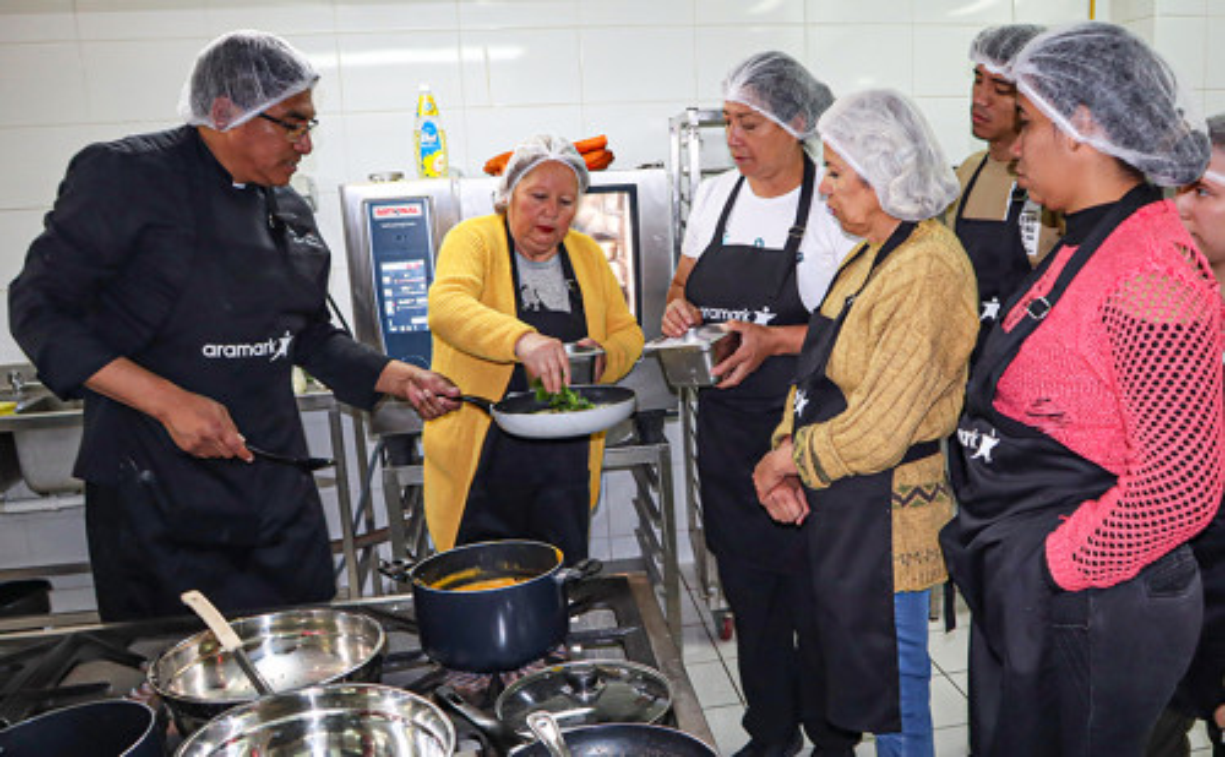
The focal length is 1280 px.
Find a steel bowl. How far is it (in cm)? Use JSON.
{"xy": [273, 655], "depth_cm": 164.5}
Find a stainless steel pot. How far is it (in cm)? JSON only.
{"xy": [329, 726], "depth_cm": 145.0}
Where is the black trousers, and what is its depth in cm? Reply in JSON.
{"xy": [780, 657], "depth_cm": 275.2}
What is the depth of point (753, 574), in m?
2.750
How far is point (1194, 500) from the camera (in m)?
1.736
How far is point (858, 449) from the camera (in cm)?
210.5
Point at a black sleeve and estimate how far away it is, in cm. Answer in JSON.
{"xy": [99, 265], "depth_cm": 208.4}
